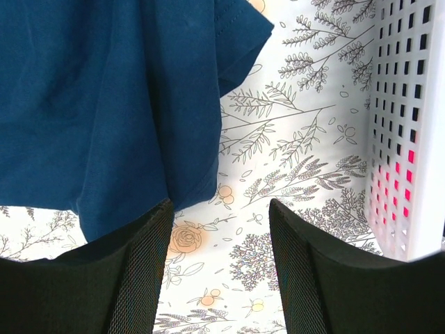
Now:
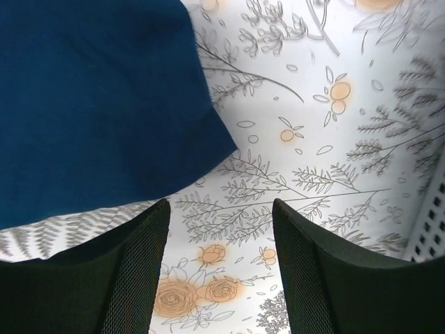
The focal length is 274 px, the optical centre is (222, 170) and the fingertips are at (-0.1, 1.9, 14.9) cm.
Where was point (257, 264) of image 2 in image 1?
[215, 204]
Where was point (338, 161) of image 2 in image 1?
[272, 79]
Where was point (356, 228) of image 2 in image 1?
[310, 153]
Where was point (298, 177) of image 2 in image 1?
[235, 101]
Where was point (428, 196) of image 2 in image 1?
[371, 112]
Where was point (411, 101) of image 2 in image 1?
[329, 7]
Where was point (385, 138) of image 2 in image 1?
[314, 50]
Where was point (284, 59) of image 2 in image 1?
out of view
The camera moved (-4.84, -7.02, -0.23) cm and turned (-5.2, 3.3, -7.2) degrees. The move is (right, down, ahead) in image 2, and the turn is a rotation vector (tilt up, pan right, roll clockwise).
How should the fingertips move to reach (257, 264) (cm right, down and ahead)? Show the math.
In image 1: (215, 204)
Lens distortion: small
Without the rotation = (215, 204) rotated by (5.2, -3.3, 7.2) degrees = (197, 177)
Parallax in y = 177 − 264 = -87 px
Pixels from centre = 177 − 170 = 7 px
Depth = (focal length × move down − pixels from centre × move ahead) / parallax = (274 × (-7.02) − 7 × (-0.23)) / (-87) = (-1923.48 − (-1.61)) / (-87) = -1921.87 / (-87) = 22.1 cm
Right of the camera = (x − centre x) × depth / focal length = (257 − 222) × 22.1 / 274 = 2.8 cm
Down from the camera = (y − centre y) × depth / focal length = (264 − 170) × 22.1 / 274 = 7.6 cm
Offset = (right, down, depth) − fingertips = (2.8, 7.6, 22.1) − (-0.1, 1.9, 14.9) = (2.9, 5.7, 7.2) cm
Is that point where the fingertips would close? no
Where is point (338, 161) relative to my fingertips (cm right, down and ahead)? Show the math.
In image 1: (272, 79)
Lens distortion: small
Without the rotation = (272, 79) rotated by (5.2, -3.3, 7.2) degrees = (270, 58)
Parallax in y = 58 − 161 = -103 px
Pixels from centre = 58 − 170 = -112 px
Depth = (focal length × move down − pixels from centre × move ahead) / parallax = (274 × (-7.02) − (-112) × (-0.23)) / (-103) = (-1923.48 − 25.76) / (-103) = -1949.24 / (-103) = 18.9 cm
Right of the camera = (x − centre x) × depth / focal length = (338 − 222) × 18.9 / 274 = 8.0 cm
Down from the camera = (y − centre y) × depth / focal length = (161 − 170) × 18.9 / 274 = -0.6 cm
Offset = (right, down, depth) − fingertips = (8.0, -0.6, 18.9) − (-0.1, 1.9, 14.9) = (8.1, -2.5, 4.0) cm
Is that point where the fingertips would close? no
